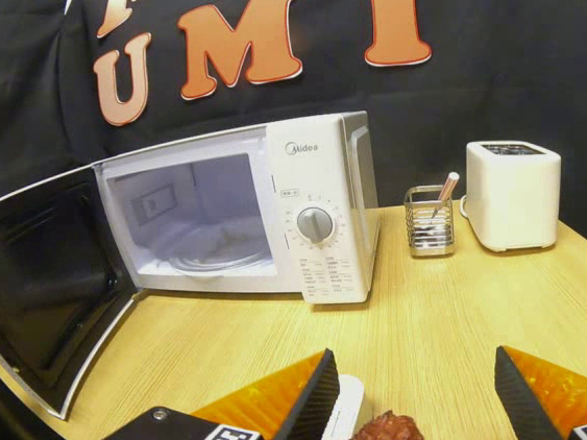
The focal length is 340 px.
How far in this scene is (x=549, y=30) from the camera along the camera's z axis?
1.630ft

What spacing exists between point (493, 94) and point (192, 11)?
86.3cm

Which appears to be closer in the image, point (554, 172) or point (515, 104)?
point (554, 172)

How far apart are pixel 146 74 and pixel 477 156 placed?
935 mm

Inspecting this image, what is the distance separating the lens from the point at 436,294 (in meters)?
0.360

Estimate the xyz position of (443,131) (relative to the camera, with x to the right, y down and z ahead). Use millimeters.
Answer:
(337, -235, 686)

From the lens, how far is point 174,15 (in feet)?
2.507

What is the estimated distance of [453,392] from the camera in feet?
0.699

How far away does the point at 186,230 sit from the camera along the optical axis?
0.670m

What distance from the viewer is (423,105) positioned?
0.679 metres

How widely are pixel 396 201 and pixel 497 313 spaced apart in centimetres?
52.2

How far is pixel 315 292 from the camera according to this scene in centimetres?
38.9

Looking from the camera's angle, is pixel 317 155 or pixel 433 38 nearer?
pixel 317 155

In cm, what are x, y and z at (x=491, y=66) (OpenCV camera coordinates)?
(42.8, -41.4, 59.1)

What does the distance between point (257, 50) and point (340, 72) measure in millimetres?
231

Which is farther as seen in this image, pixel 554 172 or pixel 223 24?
pixel 223 24

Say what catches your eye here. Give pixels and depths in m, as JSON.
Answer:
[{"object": "wooden table", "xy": [470, 345], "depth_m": 0.258}]

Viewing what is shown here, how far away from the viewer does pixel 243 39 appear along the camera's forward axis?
2.426 ft
